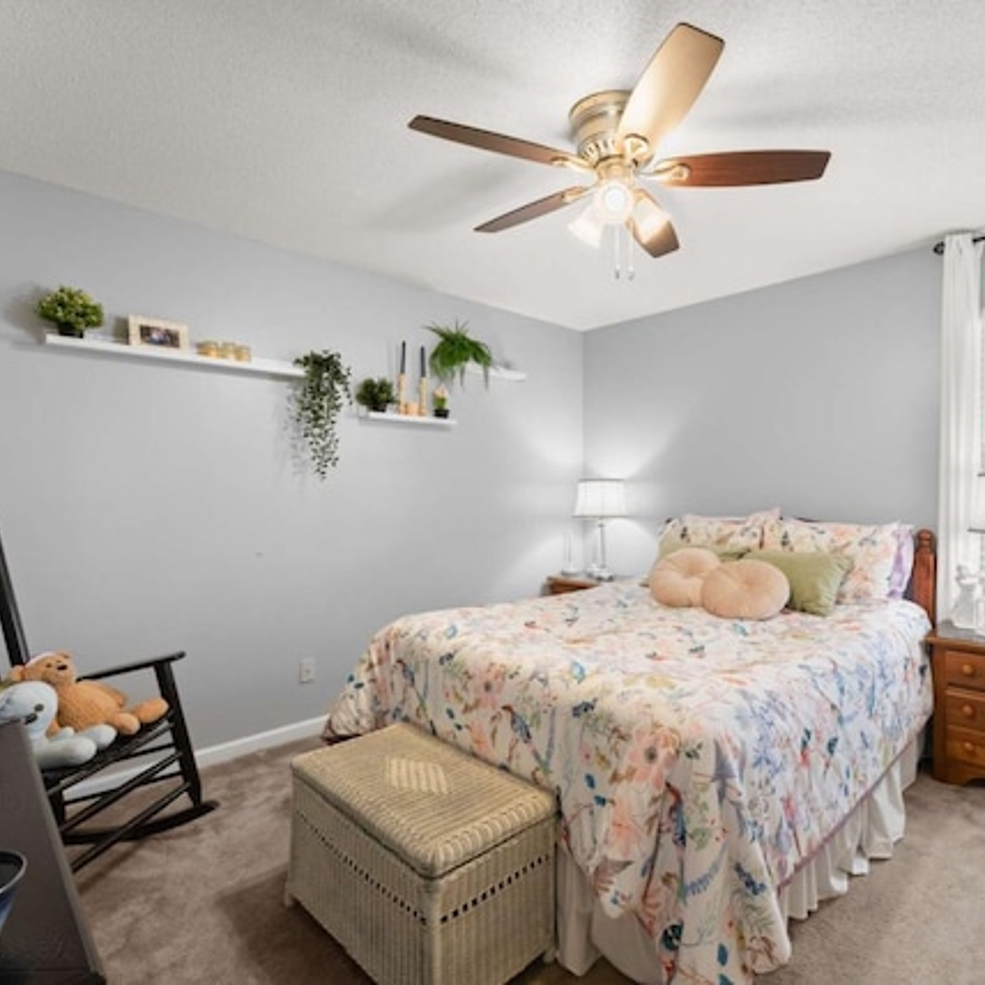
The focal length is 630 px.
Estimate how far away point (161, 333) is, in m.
2.730
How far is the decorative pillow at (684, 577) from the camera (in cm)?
300.2
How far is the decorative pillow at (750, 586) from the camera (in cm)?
271.5
